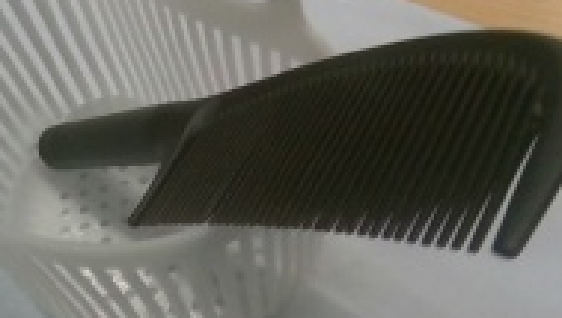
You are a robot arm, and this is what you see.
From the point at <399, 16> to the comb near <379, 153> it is 8in.
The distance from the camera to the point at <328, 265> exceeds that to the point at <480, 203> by 5in.
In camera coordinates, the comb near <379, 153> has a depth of 5in.
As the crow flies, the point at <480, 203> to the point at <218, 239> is 3in.
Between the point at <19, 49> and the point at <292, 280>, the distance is 5in.
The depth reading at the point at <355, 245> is 9in.
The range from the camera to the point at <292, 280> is 8in.
